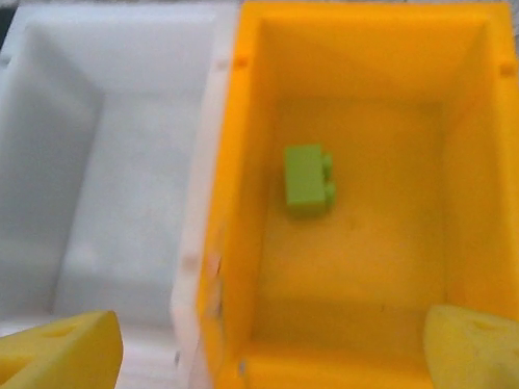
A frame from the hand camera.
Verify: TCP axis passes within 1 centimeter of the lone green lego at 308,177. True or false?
false
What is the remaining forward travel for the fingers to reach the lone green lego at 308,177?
11.6 centimeters
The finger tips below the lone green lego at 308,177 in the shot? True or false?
true
